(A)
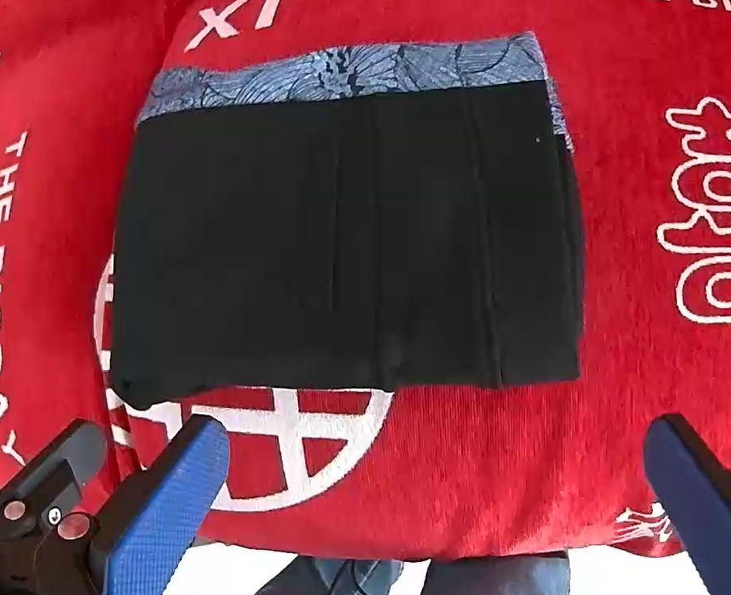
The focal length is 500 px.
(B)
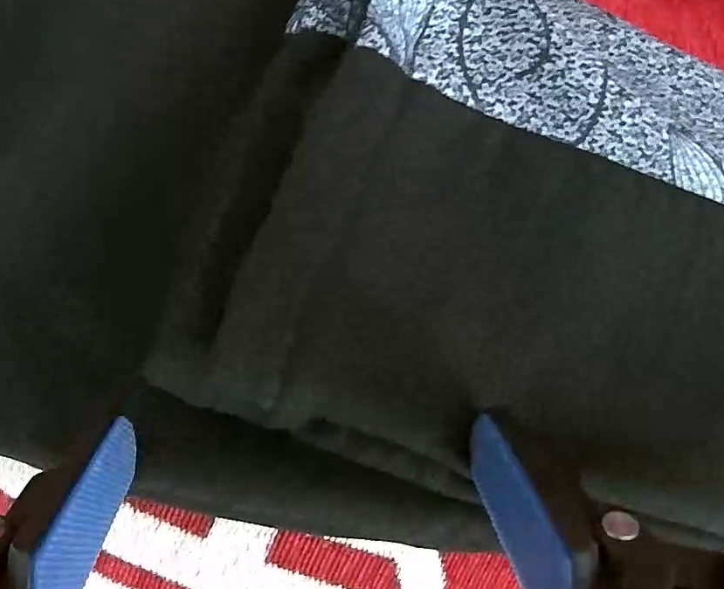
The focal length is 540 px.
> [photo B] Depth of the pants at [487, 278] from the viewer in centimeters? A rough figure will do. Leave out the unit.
12
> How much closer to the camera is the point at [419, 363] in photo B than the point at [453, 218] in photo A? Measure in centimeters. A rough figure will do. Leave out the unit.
13
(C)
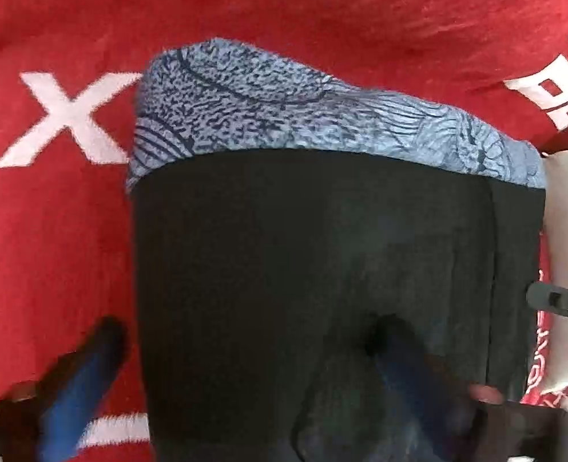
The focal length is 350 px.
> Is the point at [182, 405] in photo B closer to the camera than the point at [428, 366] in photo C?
nope
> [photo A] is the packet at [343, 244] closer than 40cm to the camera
yep
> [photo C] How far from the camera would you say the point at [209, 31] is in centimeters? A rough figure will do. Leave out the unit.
16
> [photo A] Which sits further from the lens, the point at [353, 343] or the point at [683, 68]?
point at [683, 68]
